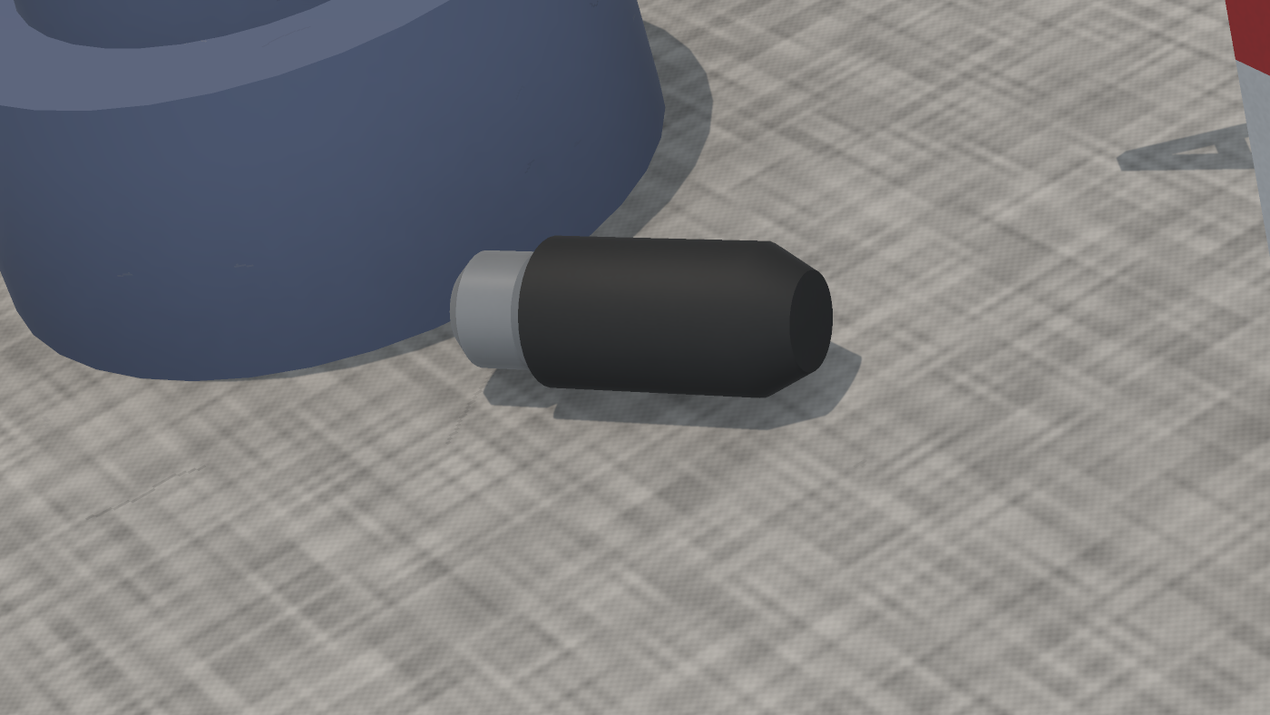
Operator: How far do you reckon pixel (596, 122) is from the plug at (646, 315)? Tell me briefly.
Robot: The distance from pixel (596, 122) to the plug at (646, 315) is 6 cm.
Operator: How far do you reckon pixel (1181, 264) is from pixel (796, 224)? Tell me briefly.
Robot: The distance from pixel (1181, 264) to pixel (796, 224) is 6 cm.
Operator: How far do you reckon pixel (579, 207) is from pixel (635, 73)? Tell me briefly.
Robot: The distance from pixel (579, 207) to pixel (635, 73) is 3 cm.
